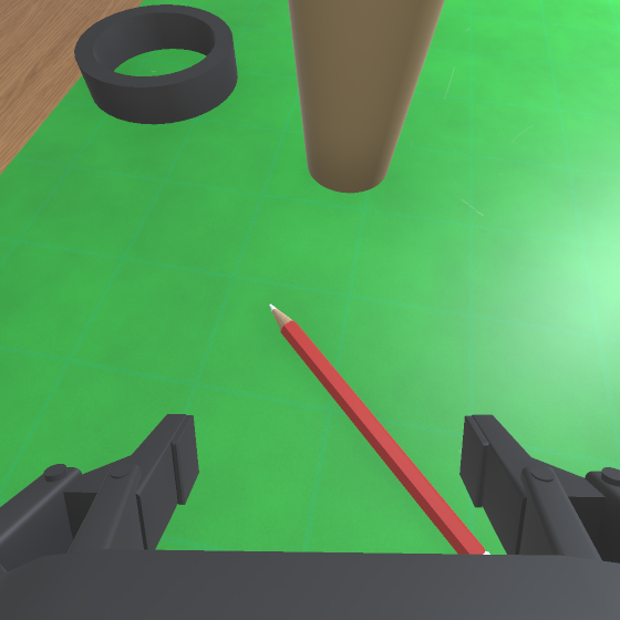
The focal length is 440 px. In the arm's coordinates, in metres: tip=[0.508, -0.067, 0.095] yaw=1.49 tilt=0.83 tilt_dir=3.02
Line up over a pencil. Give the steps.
Pencil: pixel (381, 440)
Going straight down, the gripper lands at: (322, 474)
Error right in the image: about 0.021 m
Error up in the image: about 0.011 m
Image right, in the arm's axes = (cos(yaw), sin(yaw)) = (cos(1.49), sin(1.49)) = (0.081, 0.997)
Image up, in the arm's axes = (-sin(yaw), cos(yaw)) = (-0.997, 0.081)
Move = error right * image right + error up * image up = 0.021 * (0.081, 0.997) + 0.011 * (-0.997, 0.081) = (-0.009, 0.022) m
Goal = tip + move = (0.508, -0.067) + (-0.009, 0.022) = (0.499, -0.045) m
Distance to move = sqrt((-0.009)^2 + 0.022^2) = 0.024 m
Lined up already (within 0.02 m)? 0.024 >= 0.02, so no
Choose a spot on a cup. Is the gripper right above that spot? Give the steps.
Cup: pixel (358, 82)
Going straight down, the gripper lands at: (322, 474)
Error right in the image: about 0.013 m
Error up in the image: about 0.142 m
Image right, in the arm's axes = (cos(yaw), sin(yaw)) = (cos(1.49), sin(1.49)) = (0.081, 0.997)
Image up, in the arm's axes = (-sin(yaw), cos(yaw)) = (-0.997, 0.081)
Move = error right * image right + error up * image up = 0.013 * (0.081, 0.997) + 0.142 * (-0.997, 0.081) = (-0.141, 0.024) m
Goal = tip + move = (0.508, -0.067) + (-0.141, 0.024) = (0.367, -0.043) m
Distance to move = sqrt((-0.141)^2 + 0.024^2) = 0.143 m
Lined up (within 0.02 m)? 0.143 >= 0.02, so no
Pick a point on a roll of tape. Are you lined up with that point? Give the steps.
Roll of tape: pixel (158, 91)
Going straight down, the gripper lands at: (322, 474)
Error right in the image: about -0.096 m
Error up in the image: about 0.207 m
Image right, in the arm's axes = (cos(yaw), sin(yaw)) = (cos(1.49), sin(1.49)) = (0.081, 0.997)
Image up, in the arm's axes = (-sin(yaw), cos(yaw)) = (-0.997, 0.081)
Move = error right * image right + error up * image up = -0.096 * (0.081, 0.997) + 0.207 * (-0.997, 0.081) = (-0.214, -0.079) m
Goal = tip + move = (0.508, -0.067) + (-0.214, -0.079) = (0.294, -0.146) m
Distance to move = sqrt((-0.214)^2 + (-0.079)^2) = 0.228 m
Lined up (within 0.02 m)? 0.228 >= 0.02, so no
